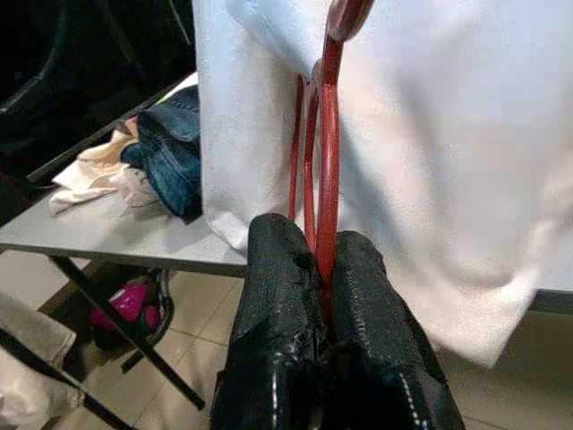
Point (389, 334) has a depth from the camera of 6.0 cm.
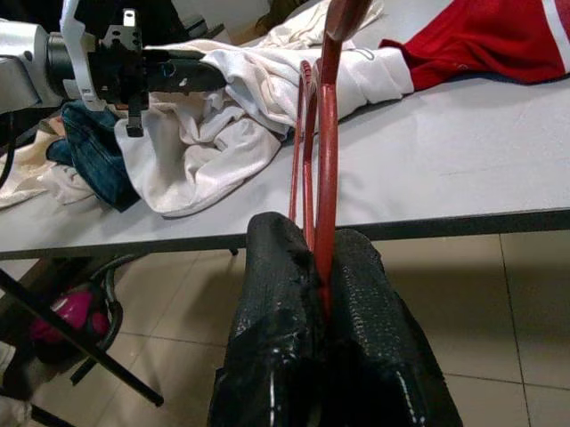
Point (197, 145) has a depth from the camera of 35.0 cm.
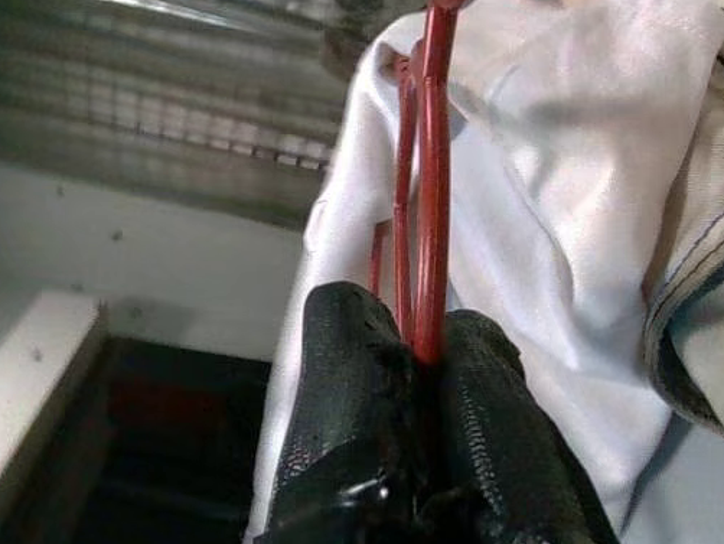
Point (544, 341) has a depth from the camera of 20.1 cm.
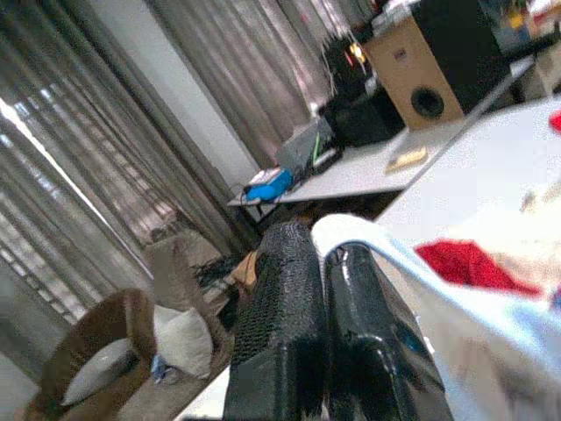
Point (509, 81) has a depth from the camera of 101.5 cm.
